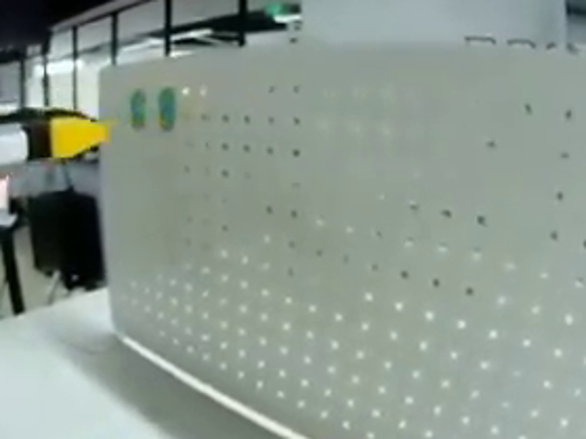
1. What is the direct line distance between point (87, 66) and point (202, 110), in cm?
The distance from point (87, 66) to point (202, 110) is 497.2 cm.
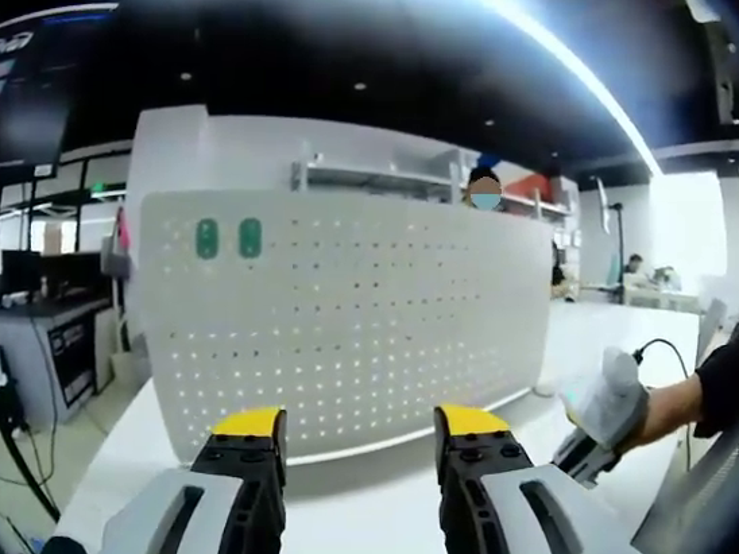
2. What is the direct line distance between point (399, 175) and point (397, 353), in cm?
The distance from point (399, 175) to point (397, 353) is 237.5 cm.
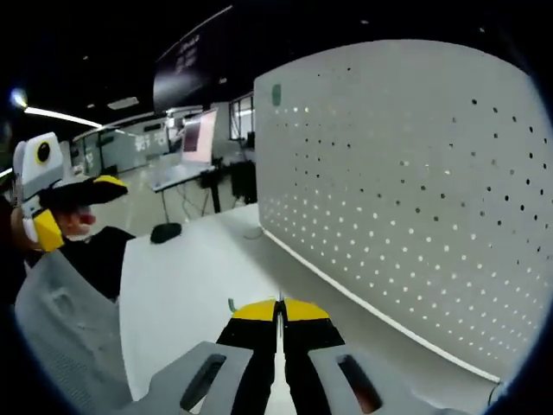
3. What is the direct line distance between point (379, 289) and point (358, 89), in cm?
The distance from point (379, 289) to point (358, 89) is 26.8 cm.
